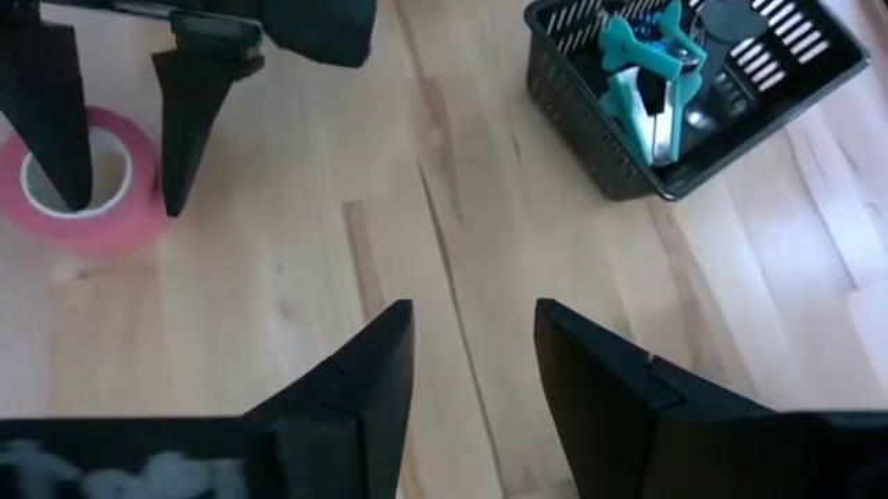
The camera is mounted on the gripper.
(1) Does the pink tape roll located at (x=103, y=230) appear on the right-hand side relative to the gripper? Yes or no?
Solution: No
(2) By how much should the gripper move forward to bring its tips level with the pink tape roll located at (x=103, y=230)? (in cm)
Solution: Approx. 8 centimeters.
